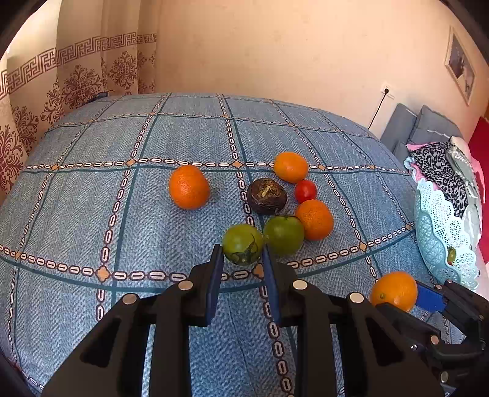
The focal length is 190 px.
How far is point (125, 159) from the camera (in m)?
0.189
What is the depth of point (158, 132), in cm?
23.0
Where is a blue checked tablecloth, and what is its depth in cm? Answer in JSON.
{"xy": [92, 214], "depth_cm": 13.6}
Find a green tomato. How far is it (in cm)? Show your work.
Position in the image: (242, 243)
Edge pixels: (236, 264), (248, 224)
Size in pixels = sqrt((248 - 236)^2 + (264 - 224)^2) = 42 px
True size ≈ 2.7 cm
Distance from the camera = focal length * true size / size in pixels = 190 * 2.7 / 42 = 12.2 cm
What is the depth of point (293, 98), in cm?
98.9
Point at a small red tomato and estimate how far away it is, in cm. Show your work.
Position in the image: (306, 191)
Edge pixels: (294, 194), (316, 186)
Size in pixels = sqrt((316 - 294)^2 + (194 - 186)^2) = 23 px
True size ≈ 2.5 cm
Distance from the camera = focal length * true size / size in pixels = 190 * 2.5 / 23 = 20.7 cm
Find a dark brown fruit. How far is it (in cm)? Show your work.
Position in the image: (266, 196)
Edge pixels: (250, 185), (282, 210)
Size in pixels = sqrt((282 - 250)^2 + (210 - 185)^2) = 41 px
True size ≈ 3.8 cm
Distance from the camera = focal length * true size / size in pixels = 190 * 3.8 / 41 = 17.6 cm
